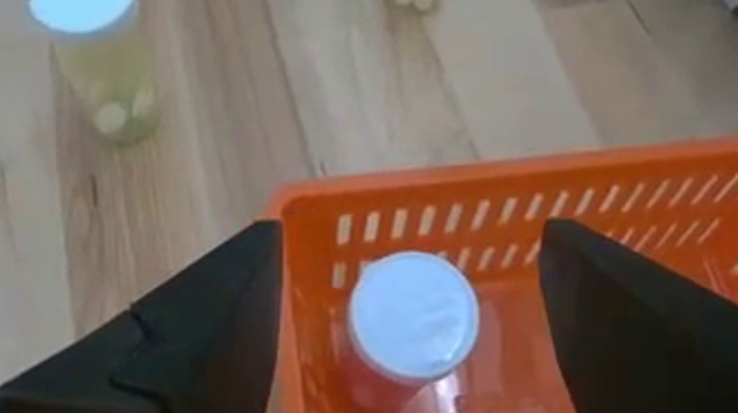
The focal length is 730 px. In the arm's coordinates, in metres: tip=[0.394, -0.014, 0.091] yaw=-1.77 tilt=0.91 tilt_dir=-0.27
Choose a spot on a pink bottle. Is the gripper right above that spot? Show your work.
Pink bottle: pixel (414, 311)
Going straight down, the gripper lands at: (377, 322)
Error right in the picture ≈ 0.008 m
Error up in the picture ≈ 0.003 m
Picture right, in the arm's axes = (cos(yaw), sin(yaw)) = (cos(-1.77), sin(-1.77)) = (-0.198, -0.980)
Picture up, in the arm's axes = (-sin(yaw), cos(yaw)) = (0.980, -0.198)
Move = error right · picture right + error up · picture up = 0.008 · (-0.198, -0.980) + 0.003 · (0.980, -0.198) = (0.001, -0.008) m
New position = tip + move = (0.394, -0.014) + (0.001, -0.008) = (0.395, -0.022) m
Length of the move = √(0.001² + (-0.008)²) = 0.008 m
Lined up (within 0.02 m)? 0.008 < 0.02, so yes
